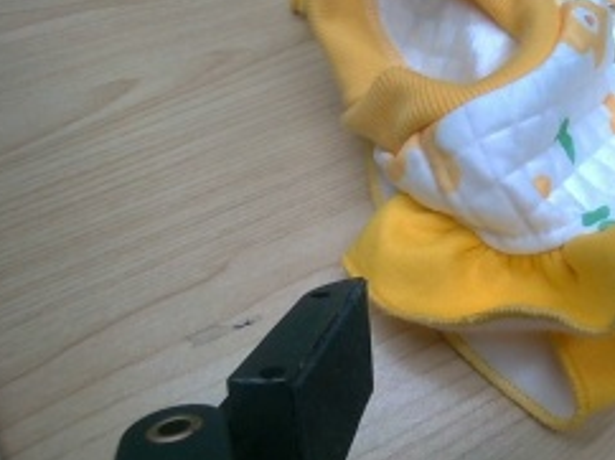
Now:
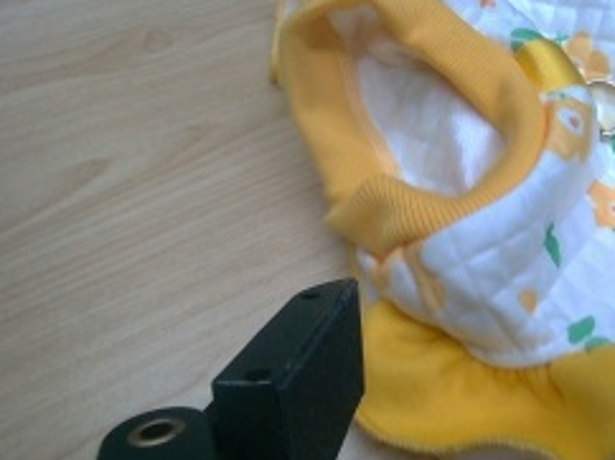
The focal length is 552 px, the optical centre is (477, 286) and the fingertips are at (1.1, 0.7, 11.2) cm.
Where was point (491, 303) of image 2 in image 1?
[505, 182]
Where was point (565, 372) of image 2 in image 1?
[578, 248]
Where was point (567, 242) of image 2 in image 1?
[582, 144]
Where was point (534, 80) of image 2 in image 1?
out of view
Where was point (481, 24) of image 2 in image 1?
out of view
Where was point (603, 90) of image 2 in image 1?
out of view
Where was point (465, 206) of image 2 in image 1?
[479, 89]
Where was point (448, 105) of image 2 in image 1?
[465, 17]
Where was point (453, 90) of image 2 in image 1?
[470, 1]
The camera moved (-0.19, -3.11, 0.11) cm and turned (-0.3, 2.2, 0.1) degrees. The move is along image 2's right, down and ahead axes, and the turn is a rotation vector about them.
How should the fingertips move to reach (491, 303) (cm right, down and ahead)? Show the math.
Match in image 1: (505, 182)
Lens distortion: small
Without the rotation = (505, 182) rotated by (0.3, -2.2, -0.1) degrees = (484, 179)
Disparity in y = 179 - 303 = -124 px
Pixels from centre = 179 - 286 = -107 px
Depth = (focal length * move down - pixels from centre * move ahead) / disparity = (552 * (-3.11) - (-107) * 0.11) / (-124) = (-1716.72 - (-11.77)) / (-124) = -1704.95 / (-124) = 13.7 cm
Right of the camera = (x - centre x) * depth / focal length = (491 - 477) * 13.7 / 552 = 0.3 cm
Down from the camera = (y - centre y) * depth / focal length = (303 - 286) * 13.7 / 552 = 0.4 cm
Offset = (right, down, depth) - fingertips = (0.3, 0.4, 13.7) - (1.1, 0.7, 11.2) = (-0.8, -0.3, 2.5) cm
Would the fingertips close on that exact spot? no
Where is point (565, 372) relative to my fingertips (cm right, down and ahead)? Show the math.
Match in image 1: (578, 248)
Lens distortion: small
Without the rotation = (578, 248) rotated by (0.3, -2.2, -0.1) degrees = (556, 245)
Disparity in y = 245 - 372 = -127 px
Pixels from centre = 245 - 286 = -41 px
Depth = (focal length * move down - pixels from centre * move ahead) / disparity = (552 * (-3.11) - (-41) * 0.11) / (-127) = (-1716.72 - (-4.51)) / (-127) = -1712.21 / (-127) = 13.5 cm
Right of the camera = (x - centre x) * depth / focal length = (565 - 477) * 13.5 / 552 = 2.2 cm
Down from the camera = (y - centre y) * depth / focal length = (372 - 286) * 13.5 / 552 = 2.1 cm
Offset = (right, down, depth) - fingertips = (2.2, 2.1, 13.5) - (1.1, 0.7, 11.2) = (1.1, 1.4, 2.3) cm
Would the fingertips close on that exact spot? no
